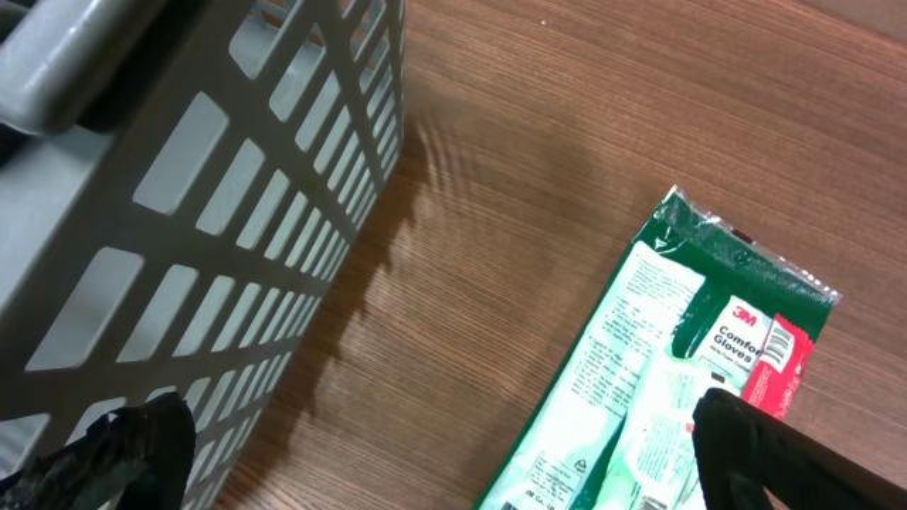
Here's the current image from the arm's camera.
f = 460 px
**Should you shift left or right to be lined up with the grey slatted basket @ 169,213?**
Pretty sure it's left.

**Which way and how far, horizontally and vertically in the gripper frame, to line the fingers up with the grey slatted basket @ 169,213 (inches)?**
Shift 2.8 in left and 1.2 in up.

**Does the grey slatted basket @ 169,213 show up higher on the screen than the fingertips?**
Yes.

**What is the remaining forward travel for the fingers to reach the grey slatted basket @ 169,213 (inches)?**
Estimated 1.5 in.

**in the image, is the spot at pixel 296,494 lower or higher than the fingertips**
In the image, the spot at pixel 296,494 appears lower than the fingertips.

